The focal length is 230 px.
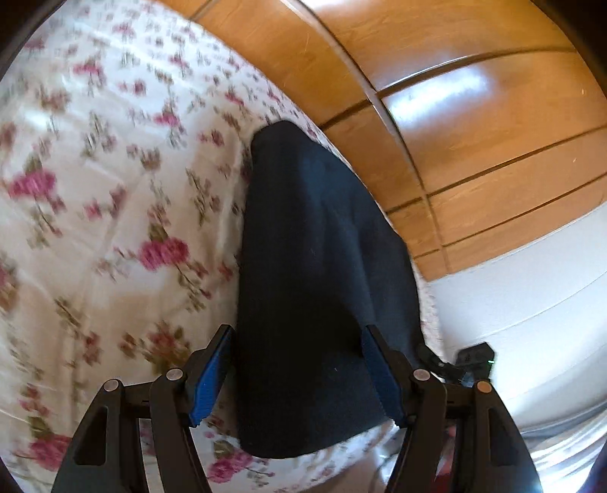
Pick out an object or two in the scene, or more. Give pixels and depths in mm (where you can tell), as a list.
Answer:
- bed (95,228)
- folded black pants (315,284): 127 mm

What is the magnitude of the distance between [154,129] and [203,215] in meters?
0.078

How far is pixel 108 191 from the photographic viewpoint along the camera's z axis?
8.8 cm

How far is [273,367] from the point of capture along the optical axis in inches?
4.07

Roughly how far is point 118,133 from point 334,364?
192 mm

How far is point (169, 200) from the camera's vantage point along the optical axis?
0.121 metres

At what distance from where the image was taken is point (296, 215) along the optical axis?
0.138 metres

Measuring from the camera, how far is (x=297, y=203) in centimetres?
14.2

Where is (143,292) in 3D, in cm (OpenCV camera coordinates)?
(-7.3, 1.4, 9.3)

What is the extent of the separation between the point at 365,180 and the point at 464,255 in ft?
2.560

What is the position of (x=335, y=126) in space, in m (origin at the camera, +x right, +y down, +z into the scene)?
(0.086, -0.319, 0.471)

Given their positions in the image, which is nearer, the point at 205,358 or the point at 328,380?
the point at 205,358

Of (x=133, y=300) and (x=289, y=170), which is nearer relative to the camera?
(x=133, y=300)

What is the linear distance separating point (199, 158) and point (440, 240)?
3.251ft

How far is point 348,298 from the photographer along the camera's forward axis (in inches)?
5.43

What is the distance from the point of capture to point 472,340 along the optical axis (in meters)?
1.027

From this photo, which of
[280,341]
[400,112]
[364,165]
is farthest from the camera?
[364,165]

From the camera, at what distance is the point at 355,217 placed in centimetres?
21.0
